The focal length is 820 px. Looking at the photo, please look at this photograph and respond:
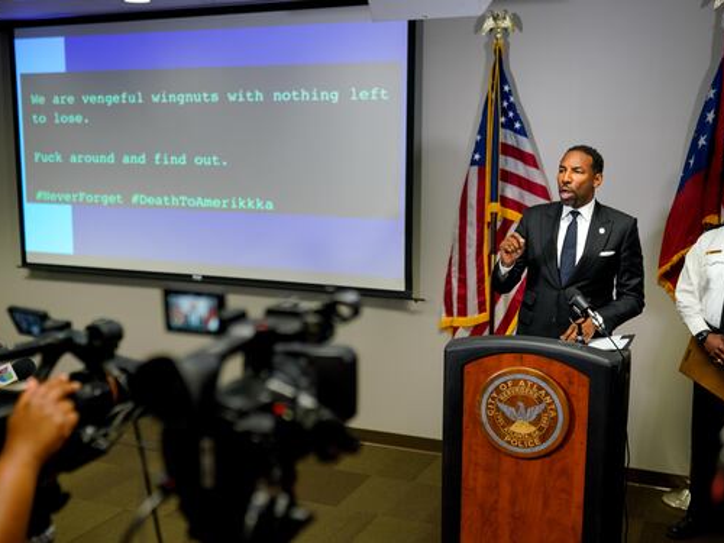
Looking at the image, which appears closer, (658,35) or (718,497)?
(718,497)

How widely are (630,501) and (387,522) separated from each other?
1.15 meters

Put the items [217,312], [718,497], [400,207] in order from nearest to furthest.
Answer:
[718,497] → [217,312] → [400,207]

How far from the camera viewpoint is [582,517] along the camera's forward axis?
267 cm

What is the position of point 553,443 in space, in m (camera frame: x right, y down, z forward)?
(0.63, 0.56, 2.67)

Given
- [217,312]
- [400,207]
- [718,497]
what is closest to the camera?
[718,497]

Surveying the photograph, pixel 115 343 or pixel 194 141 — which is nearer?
pixel 115 343

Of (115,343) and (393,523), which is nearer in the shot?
(115,343)

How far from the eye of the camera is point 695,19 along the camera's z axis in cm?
362

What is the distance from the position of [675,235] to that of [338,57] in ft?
6.21

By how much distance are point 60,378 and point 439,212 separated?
3.23 metres

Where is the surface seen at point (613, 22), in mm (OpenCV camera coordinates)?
(1158, -1149, 3767)

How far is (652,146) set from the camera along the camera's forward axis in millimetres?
3773

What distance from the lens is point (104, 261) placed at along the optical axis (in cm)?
508

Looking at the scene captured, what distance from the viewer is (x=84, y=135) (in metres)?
5.01

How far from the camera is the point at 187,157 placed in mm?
4747

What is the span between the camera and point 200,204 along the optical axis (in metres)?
4.75

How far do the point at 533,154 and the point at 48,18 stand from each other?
3015mm

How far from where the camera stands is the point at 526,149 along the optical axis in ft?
13.0

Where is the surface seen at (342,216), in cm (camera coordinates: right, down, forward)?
(-10, -29, 438)

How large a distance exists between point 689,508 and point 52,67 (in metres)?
4.23

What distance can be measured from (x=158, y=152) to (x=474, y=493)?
9.61ft

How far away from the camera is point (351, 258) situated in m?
4.39
